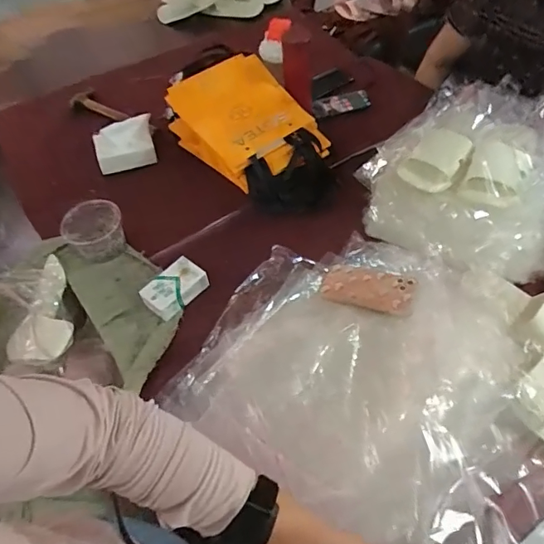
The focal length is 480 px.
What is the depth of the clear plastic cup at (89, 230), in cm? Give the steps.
Opposite edges: (60, 231), (124, 231)
True span ≈ 12.7 cm
Span in pixels = 124 − 60 = 64 px
Depth = focal length × true span / span in pixels = 480 × 12.7 / 64 = 95.2 cm
